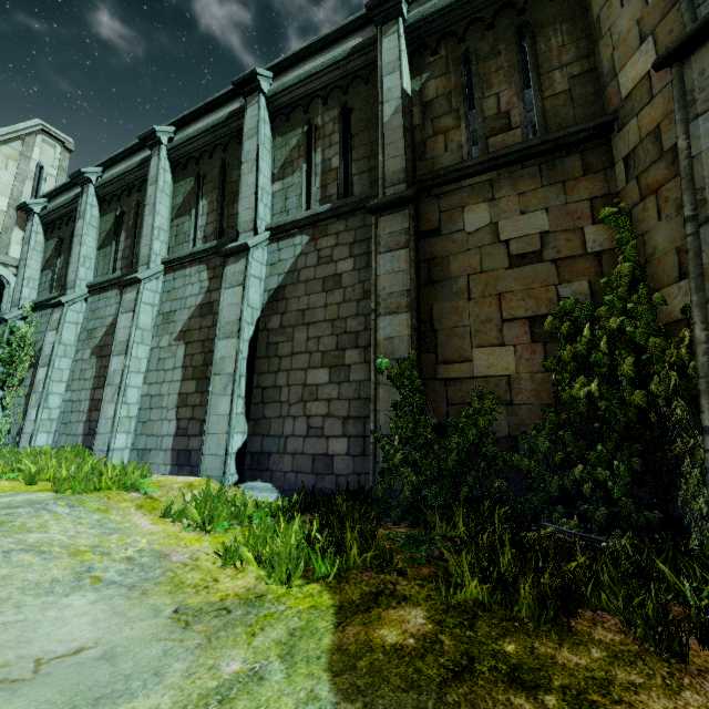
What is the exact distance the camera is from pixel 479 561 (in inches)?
124

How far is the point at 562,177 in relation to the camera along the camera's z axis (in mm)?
5613

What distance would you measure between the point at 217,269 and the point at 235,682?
847 cm

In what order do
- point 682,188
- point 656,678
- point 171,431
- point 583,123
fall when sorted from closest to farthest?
point 656,678 → point 682,188 → point 583,123 → point 171,431

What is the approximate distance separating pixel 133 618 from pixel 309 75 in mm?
10126

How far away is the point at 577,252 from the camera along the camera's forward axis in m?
5.23

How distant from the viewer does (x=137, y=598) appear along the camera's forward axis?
8.77 ft

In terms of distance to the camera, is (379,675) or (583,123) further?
(583,123)

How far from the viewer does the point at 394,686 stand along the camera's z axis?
1.80 metres

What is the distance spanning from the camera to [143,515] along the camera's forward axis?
185 inches

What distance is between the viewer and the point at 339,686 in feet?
5.93

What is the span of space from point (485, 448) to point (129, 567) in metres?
4.16

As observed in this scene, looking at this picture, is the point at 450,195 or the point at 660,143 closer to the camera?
the point at 660,143

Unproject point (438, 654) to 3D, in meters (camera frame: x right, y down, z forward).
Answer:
(0.48, 1.73, 2.05)

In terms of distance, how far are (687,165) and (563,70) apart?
148 inches

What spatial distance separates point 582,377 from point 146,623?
5.17 metres

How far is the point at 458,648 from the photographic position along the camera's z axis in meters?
2.09

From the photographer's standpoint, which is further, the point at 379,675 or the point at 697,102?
the point at 697,102

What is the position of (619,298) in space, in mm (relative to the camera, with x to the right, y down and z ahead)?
(3467, -731, 4633)

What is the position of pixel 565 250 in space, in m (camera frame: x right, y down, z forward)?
(3.16, -1.55, 5.31)

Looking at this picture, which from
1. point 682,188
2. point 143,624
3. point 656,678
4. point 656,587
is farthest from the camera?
point 682,188

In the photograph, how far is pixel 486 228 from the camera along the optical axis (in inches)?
235

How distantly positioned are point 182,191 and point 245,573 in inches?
413
